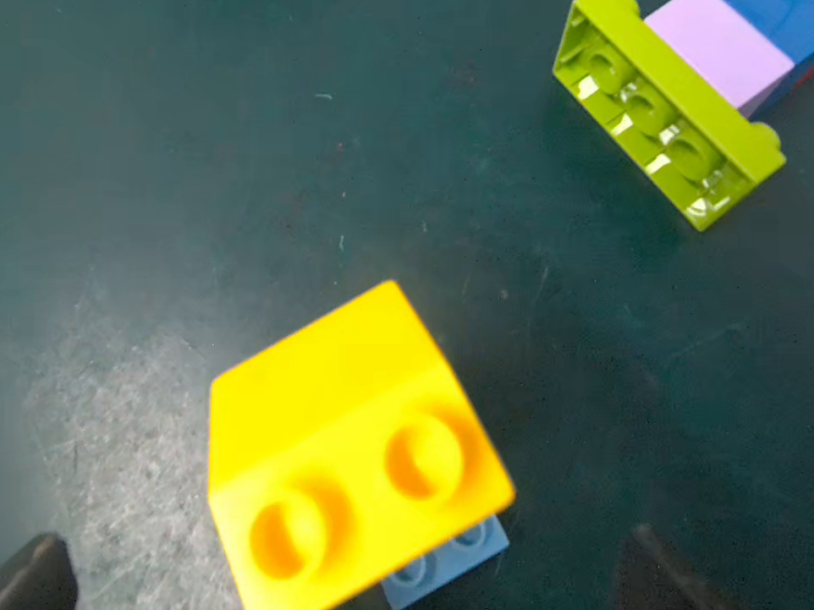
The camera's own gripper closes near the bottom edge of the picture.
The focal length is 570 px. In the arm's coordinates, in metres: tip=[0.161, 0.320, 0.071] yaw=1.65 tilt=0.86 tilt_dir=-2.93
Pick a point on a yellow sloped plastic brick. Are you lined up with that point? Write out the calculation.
Yellow sloped plastic brick: at (355, 469)
Where the gripper would land, going straight down: (335, 572)
Error right in the image: about 0.005 m
Error up in the image: about 0.015 m
Image right, in the arm's axes = (cos(yaw), sin(yaw)) = (cos(1.65), sin(1.65)) = (-0.079, 0.997)
Image up, in the arm's axes = (-sin(yaw), cos(yaw)) = (-0.997, -0.079)
Move = error right * image right + error up * image up = 0.005 * (-0.079, 0.997) + 0.015 * (-0.997, -0.079) = (-0.015, 0.004) m
Target = tip + move = (0.161, 0.320) + (-0.015, 0.004) = (0.146, 0.324) m
Length of the move = sqrt((-0.015)^2 + 0.004^2) = 0.016 m
Lined up (within 0.02 m)? 0.016 < 0.02, so yes
